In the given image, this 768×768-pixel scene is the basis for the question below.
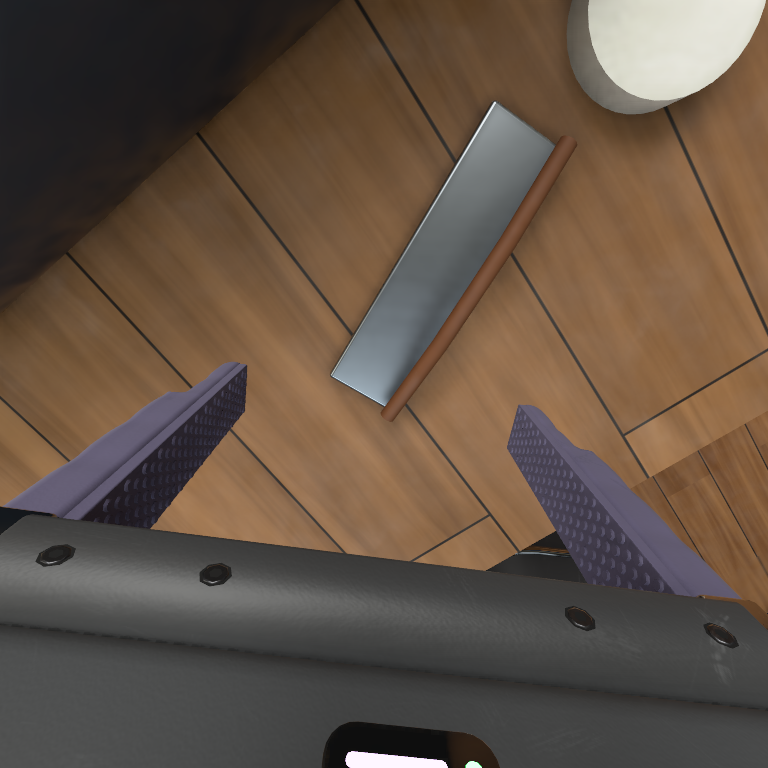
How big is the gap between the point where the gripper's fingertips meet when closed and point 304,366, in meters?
0.149

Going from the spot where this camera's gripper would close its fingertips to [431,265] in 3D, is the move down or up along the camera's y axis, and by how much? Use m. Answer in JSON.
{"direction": "up", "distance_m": 0.096}

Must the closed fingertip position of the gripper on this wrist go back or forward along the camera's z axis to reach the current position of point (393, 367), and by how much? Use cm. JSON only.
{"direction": "forward", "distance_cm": 12.5}

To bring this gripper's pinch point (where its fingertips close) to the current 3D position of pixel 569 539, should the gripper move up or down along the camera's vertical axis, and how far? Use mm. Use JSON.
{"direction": "down", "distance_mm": 40}

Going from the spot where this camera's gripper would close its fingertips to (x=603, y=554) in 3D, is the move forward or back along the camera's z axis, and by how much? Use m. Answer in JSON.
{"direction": "back", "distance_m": 0.084}

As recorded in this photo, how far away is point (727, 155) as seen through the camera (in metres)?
0.295

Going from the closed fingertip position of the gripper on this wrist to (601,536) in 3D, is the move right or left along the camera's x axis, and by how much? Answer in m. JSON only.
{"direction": "right", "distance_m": 0.065}

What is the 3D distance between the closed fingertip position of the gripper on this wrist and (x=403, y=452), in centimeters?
16.5

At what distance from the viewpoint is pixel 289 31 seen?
0.833ft

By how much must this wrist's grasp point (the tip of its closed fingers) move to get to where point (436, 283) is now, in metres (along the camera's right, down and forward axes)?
(0.039, -0.084, 0.105)

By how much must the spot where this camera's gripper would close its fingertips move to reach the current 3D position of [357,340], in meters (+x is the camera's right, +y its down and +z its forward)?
(-0.019, -0.044, 0.118)

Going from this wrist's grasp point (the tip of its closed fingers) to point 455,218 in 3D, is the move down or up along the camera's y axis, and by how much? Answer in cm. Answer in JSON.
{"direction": "up", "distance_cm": 12.6}

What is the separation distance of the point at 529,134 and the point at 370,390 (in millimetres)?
207

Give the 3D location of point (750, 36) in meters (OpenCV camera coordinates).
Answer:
(0.210, -0.199, 0.248)

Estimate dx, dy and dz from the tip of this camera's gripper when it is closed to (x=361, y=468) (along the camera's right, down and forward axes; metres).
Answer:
(-0.018, 0.061, 0.162)

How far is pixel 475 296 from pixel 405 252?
61mm

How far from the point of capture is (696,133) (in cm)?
29.0

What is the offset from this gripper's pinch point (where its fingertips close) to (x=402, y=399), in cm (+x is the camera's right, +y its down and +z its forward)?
(1.5, 0.0, 11.0)

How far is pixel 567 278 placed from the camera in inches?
12.60

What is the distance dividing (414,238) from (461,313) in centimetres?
6.5
